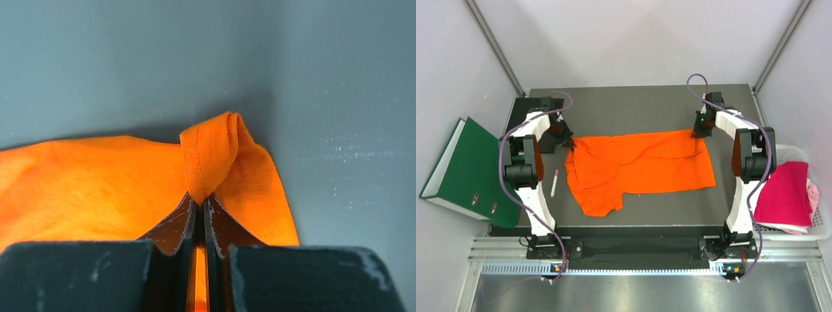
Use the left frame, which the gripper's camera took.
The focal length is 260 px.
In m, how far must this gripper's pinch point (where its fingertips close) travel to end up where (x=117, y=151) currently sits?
0.06

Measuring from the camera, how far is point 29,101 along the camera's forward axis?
0.17 m

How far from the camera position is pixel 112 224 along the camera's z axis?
0.562ft

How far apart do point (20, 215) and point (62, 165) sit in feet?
0.19

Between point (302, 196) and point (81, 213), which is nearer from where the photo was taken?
point (302, 196)

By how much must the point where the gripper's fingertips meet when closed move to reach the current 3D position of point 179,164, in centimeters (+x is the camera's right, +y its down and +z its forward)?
(-1.3, -1.6, 0.0)

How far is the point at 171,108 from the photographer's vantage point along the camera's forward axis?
141 millimetres

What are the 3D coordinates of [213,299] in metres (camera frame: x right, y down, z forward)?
(0.002, 0.035, 0.062)

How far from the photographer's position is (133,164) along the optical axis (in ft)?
0.51

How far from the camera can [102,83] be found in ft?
0.48

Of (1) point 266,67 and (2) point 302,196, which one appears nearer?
(1) point 266,67

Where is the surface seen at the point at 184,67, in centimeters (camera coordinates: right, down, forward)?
(-1.2, -4.6, 13.0)

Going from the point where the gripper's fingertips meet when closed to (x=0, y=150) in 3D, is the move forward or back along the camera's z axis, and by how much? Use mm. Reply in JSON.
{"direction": "forward", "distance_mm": 43}

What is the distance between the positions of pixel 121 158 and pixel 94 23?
0.245 ft

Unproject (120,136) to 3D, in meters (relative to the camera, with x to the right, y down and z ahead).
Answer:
(-0.054, -0.014, 0.158)

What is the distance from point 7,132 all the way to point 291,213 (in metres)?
0.20

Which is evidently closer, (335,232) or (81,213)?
(335,232)

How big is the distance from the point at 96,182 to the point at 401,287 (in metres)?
0.20

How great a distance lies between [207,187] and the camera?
0.416ft

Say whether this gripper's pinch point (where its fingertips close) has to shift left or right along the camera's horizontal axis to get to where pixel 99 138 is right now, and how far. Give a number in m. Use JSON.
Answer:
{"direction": "left", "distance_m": 0.065}

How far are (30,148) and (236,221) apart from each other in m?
0.16

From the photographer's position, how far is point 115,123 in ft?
0.51

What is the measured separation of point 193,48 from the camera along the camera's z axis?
0.12 m

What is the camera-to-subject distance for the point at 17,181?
0.579 ft

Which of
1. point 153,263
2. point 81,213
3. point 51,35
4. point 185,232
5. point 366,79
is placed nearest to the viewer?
point 153,263

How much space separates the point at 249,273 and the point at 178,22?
0.398ft

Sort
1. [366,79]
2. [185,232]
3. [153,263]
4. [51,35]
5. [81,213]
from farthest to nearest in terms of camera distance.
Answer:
[81,213], [51,35], [366,79], [185,232], [153,263]
